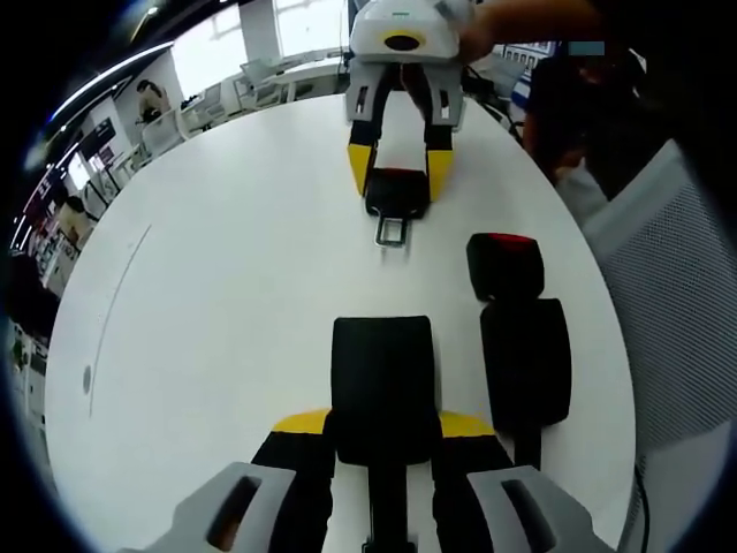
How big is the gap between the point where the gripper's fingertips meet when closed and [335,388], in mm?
30

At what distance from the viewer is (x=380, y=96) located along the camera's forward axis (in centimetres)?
16.3

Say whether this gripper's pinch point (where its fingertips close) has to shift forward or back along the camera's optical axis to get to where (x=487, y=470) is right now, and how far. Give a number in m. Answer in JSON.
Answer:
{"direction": "back", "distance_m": 0.061}

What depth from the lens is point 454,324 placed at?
0.15 metres

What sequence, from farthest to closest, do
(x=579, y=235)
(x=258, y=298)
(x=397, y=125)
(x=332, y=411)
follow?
1. (x=397, y=125)
2. (x=579, y=235)
3. (x=258, y=298)
4. (x=332, y=411)

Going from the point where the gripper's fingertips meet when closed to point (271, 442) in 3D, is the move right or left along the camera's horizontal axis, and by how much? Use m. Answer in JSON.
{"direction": "left", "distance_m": 0.042}

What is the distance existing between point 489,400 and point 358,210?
0.577 ft

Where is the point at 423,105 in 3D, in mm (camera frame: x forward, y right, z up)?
(179, 41, 177)

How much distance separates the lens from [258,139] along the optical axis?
30.9cm

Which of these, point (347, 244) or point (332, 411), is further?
point (347, 244)

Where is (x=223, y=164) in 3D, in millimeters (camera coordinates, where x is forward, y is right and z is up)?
(278, -236, 195)

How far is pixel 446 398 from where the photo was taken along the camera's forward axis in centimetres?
13.0

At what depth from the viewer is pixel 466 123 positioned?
12.22 inches

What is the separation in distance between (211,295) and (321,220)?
114 mm

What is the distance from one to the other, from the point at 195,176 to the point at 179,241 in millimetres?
160

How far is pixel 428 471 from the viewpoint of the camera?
109 mm

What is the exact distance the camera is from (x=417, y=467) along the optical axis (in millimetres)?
110

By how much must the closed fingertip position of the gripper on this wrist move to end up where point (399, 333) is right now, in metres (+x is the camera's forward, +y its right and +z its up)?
(-0.002, 0.005, 0.039)

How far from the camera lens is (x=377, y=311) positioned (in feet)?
0.52

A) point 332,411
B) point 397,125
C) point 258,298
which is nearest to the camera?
point 332,411

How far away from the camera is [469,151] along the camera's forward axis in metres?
0.26

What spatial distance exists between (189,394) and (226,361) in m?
0.04

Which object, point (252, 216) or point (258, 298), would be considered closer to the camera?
point (258, 298)

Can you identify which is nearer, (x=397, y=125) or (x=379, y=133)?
(x=379, y=133)

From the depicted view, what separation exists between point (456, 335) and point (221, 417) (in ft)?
0.54

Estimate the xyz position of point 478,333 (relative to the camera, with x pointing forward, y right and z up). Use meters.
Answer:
(0.148, 0.063, -0.026)

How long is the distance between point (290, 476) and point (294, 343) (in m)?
0.10
